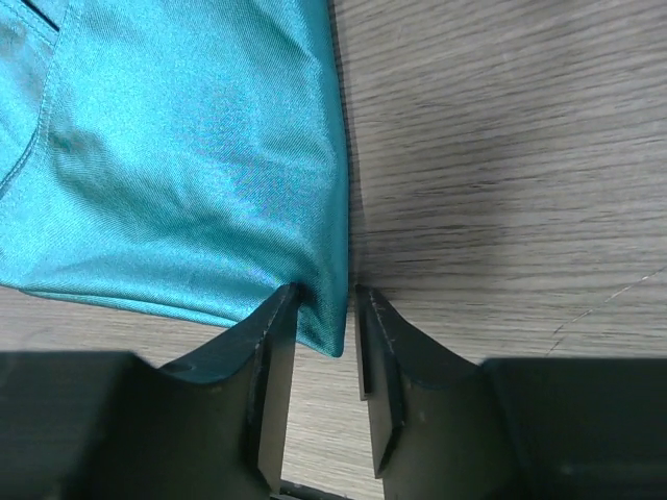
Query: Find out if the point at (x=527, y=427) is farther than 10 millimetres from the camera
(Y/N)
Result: Y
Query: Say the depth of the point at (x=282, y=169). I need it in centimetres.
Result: It's about 13.8 centimetres away.
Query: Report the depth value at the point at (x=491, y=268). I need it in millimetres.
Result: The depth is 126 millimetres.
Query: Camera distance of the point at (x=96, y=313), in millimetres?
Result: 247 millimetres, roughly.
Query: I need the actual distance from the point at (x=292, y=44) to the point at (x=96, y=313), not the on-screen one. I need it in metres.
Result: I'd say 0.210 metres.
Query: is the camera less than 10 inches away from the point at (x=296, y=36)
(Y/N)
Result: Y
